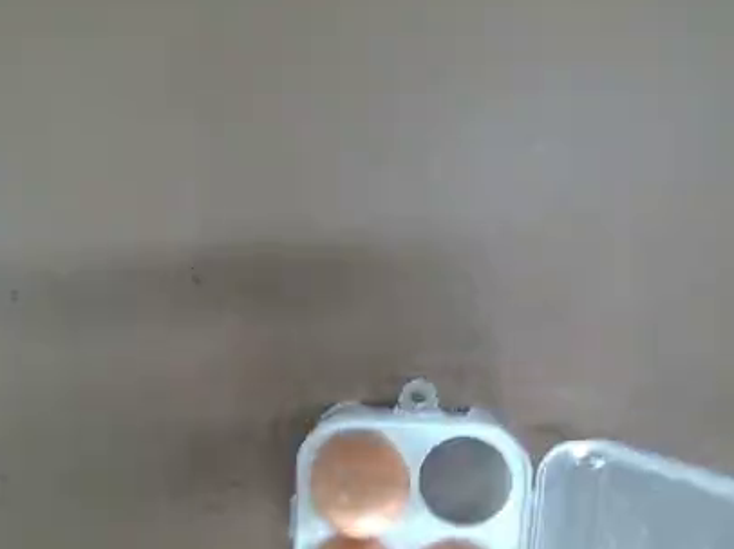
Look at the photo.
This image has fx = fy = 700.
3D dist the carton seen at column 409, row 524 to the spot at column 677, row 143 - 208 mm
est. distance the spot at column 230, row 123 to the spot at column 56, row 486 - 195 mm
range to the spot at column 452, row 257 - 323 mm
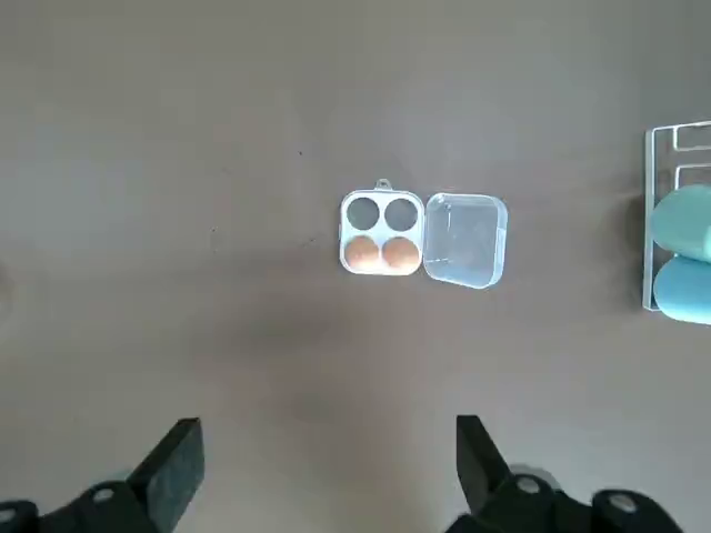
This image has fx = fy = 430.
3D dist the spot at column 401, row 465 to the spot at column 343, row 173 - 416 mm
est. distance the spot at column 134, row 259 to the spot at column 342, row 188 - 302 mm
range to the spot at column 342, row 188 - 556 mm
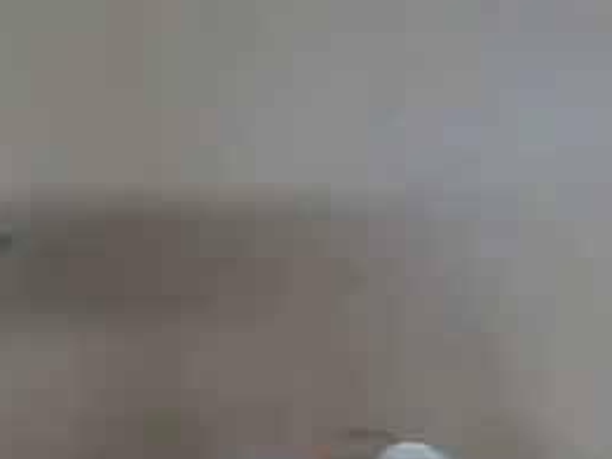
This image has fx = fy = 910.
3D dist the spot at column 298, row 76 to the spot at column 29, row 387 - 104 mm
est. distance the spot at column 334, row 368 to the spot at column 369, row 186 - 46 mm
range to the spot at column 43, row 429 - 229 mm
